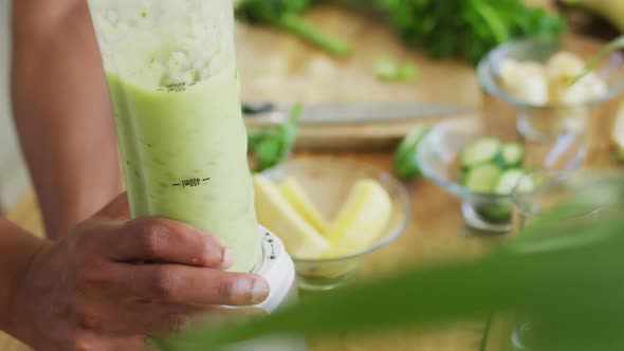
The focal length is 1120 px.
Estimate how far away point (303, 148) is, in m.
1.006
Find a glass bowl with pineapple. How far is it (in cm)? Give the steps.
Location: (330, 215)
Opposite edges: (256, 206), (406, 224)
Size in pixels = √((406 - 256)² + (224 - 206)²) = 151 px
Physical size ≈ 11.7 cm
Distance = focal length · physical size / size in pixels = 1120 · 11.7 / 151 = 86.8 cm
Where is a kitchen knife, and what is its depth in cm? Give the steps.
Location: (351, 113)
Opposite edges: (245, 115), (472, 109)
Size in pixels = √((472 - 245)² + (115 - 109)²) = 227 px
Physical size ≈ 20.7 cm
Distance = focal length · physical size / size in pixels = 1120 · 20.7 / 227 = 102.1 cm
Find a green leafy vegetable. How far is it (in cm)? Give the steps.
Location: (275, 142)
Opposite edges: (254, 169), (303, 107)
Size in pixels = √((303 - 254)² + (169 - 107)²) = 79 px
Physical size ≈ 6.7 cm
Distance = focal length · physical size / size in pixels = 1120 · 6.7 / 79 = 95.0 cm
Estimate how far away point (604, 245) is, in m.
0.391
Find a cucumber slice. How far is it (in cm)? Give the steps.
Location: (482, 152)
Opposite edges: (461, 160), (501, 146)
Size in pixels = √((501 - 461)² + (160 - 146)²) = 42 px
Physical size ≈ 3.5 cm
Distance = focal length · physical size / size in pixels = 1120 · 3.5 / 42 = 93.3 cm
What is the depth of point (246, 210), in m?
0.672
